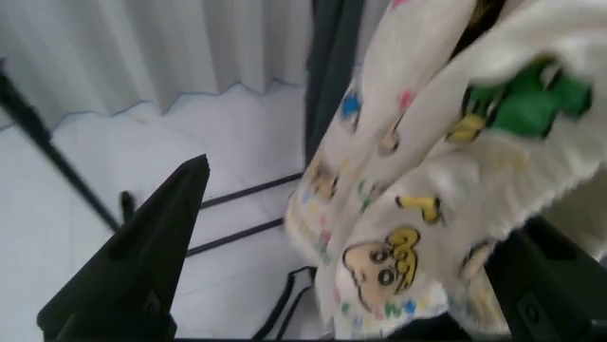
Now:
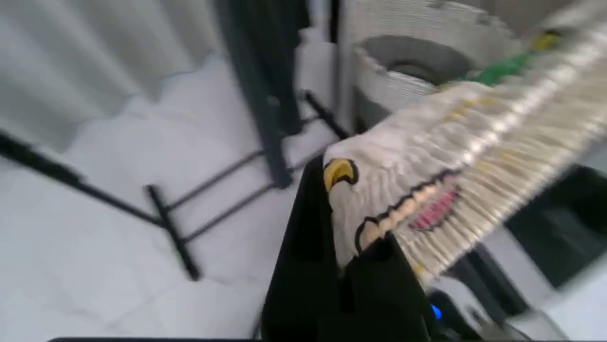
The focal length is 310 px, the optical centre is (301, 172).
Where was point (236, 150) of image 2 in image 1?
[238, 181]
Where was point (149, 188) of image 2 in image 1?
[124, 194]
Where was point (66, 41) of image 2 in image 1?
[98, 21]
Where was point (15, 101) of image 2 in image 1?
[16, 63]
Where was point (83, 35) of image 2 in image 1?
[118, 20]
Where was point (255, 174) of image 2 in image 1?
[253, 211]
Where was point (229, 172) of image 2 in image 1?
[223, 201]
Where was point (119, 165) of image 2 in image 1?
[101, 165]
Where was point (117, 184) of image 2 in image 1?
[89, 184]
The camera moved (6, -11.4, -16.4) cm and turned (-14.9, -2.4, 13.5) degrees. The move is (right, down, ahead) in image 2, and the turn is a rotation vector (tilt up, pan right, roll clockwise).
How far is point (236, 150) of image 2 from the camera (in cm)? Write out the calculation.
Match in image 1: (238, 181)
Lens distortion: small
Without the rotation = (238, 181) rotated by (14.9, 2.4, -13.5) degrees = (245, 113)
Parallax in y = 113 - 150 = -37 px
Pixels from centre = 113 - 172 = -59 px
Depth = (focal length * move down - pixels from centre * move ahead) / parallax = (310 * (-11.4) - (-59) * (-16.4)) / (-37) = (-3534 - 967.6) / (-37) = -4501.6 / (-37) = 121.7 cm
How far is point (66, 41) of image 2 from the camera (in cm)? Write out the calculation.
Match in image 1: (98, 21)
Lens distortion: small
Without the rotation = (98, 21) rotated by (14.9, 2.4, -13.5) degrees = (43, -26)
Parallax in y = -26 - 41 = -67 px
Pixels from centre = -26 - 172 = -198 px
Depth = (focal length * move down - pixels from centre * move ahead) / parallax = (310 * (-11.4) - (-198) * (-16.4)) / (-67) = (-3534 - 3247.2) / (-67) = -6781.2 / (-67) = 101.2 cm
